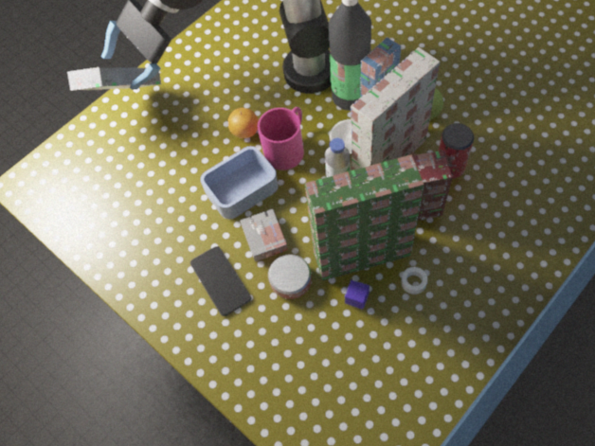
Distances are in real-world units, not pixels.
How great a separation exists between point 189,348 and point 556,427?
117.7cm

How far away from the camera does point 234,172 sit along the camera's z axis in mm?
1437

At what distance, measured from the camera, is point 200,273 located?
1.327m

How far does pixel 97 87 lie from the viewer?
4.459 ft

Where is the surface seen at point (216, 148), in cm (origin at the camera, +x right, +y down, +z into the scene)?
(-18.4, -17.0, 147.4)

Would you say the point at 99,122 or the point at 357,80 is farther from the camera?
the point at 99,122

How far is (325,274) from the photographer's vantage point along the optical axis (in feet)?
4.193

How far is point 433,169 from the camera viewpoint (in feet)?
4.010

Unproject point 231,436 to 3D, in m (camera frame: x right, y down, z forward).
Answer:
(-0.193, 0.627, 1.904)

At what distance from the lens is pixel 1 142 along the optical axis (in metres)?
2.458

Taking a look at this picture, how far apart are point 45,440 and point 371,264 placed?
123.7 cm

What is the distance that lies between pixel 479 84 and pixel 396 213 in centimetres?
55.3

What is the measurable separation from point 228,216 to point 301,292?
0.783ft

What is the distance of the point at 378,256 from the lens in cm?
127.0

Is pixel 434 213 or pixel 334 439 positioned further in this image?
pixel 434 213

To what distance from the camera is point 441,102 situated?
4.653 feet

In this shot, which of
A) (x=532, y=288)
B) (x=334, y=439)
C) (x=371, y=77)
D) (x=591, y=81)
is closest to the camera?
(x=334, y=439)

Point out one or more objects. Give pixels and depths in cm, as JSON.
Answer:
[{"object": "block", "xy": [356, 294], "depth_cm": 124.6}, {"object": "box", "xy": [364, 216], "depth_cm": 110.1}, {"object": "mug", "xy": [281, 130], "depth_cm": 144.6}]
